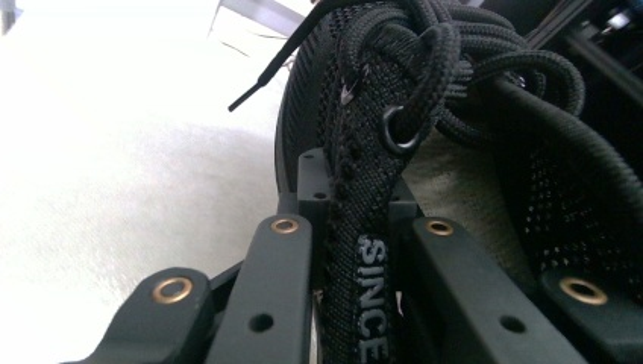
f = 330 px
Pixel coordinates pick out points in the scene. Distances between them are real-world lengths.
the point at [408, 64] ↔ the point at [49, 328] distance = 320 mm.
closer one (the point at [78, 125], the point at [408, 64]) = The point at [408, 64].
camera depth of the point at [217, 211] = 395 mm.
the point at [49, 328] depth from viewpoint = 252 mm.
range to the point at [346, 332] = 74 mm.
